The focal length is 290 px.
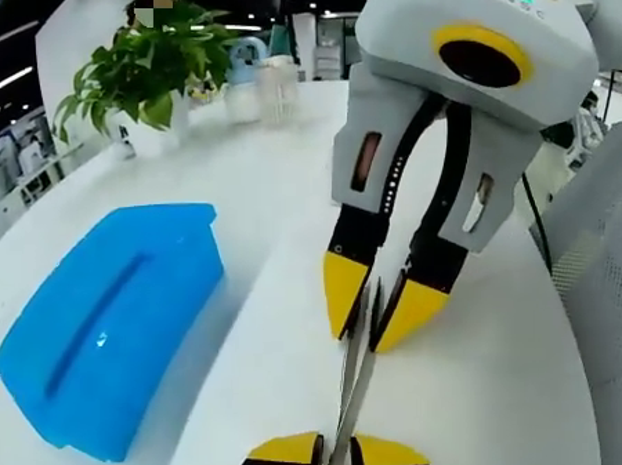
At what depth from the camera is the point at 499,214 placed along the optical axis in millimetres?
108

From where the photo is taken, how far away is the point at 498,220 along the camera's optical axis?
108mm

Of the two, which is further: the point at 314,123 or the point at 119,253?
the point at 314,123

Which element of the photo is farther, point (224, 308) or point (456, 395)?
point (224, 308)

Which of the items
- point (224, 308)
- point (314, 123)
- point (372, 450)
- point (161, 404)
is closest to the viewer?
point (372, 450)

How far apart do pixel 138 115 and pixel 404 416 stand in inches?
23.38

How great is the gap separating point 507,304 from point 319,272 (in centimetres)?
13.5

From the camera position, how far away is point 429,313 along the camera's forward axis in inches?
4.89

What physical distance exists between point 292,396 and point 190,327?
0.085m

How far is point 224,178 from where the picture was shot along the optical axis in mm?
367

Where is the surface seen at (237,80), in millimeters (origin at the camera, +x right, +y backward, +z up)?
(-171, -588, 353)

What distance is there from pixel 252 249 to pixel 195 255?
64 mm

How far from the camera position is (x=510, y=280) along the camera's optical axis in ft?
0.587

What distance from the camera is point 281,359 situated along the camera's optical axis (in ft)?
0.488

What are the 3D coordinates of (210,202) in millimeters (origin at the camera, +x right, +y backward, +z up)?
(-112, -315, 37)

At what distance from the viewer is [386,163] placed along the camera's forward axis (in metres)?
0.118

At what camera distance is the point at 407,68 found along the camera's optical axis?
9.1 centimetres
